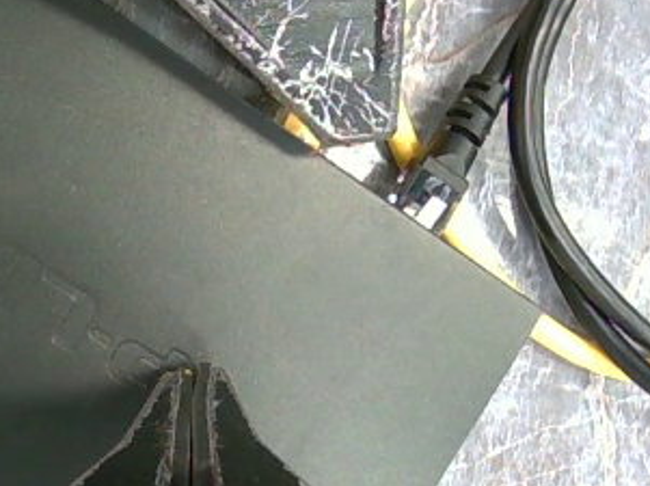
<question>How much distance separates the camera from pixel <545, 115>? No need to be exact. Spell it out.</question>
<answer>twenty centimetres</answer>
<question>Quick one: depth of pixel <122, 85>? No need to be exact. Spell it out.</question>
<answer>sixteen centimetres</answer>
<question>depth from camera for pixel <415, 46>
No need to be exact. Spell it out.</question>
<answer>nineteen centimetres</answer>
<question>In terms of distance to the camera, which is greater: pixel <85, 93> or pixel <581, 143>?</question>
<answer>pixel <581, 143></answer>
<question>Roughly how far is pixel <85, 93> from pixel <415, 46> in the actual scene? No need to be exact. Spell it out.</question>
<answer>seven centimetres</answer>
